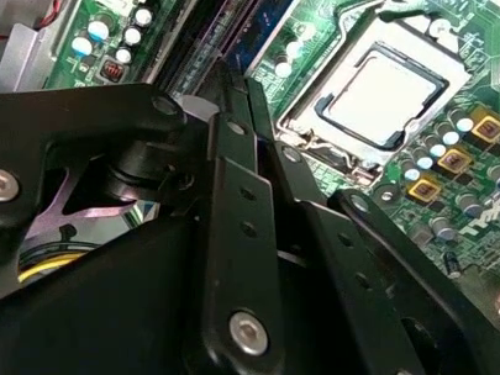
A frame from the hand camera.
**Question:** Would a 5cm slot accommodate the processor socket widthwise? Return a boolean.
**Answer:** false

**Question:** Can you tell how far the processor socket is from the camera? Report lengths in cm. Reply in plain English.
**Answer:** The range from the camera to the processor socket is 18.9cm.

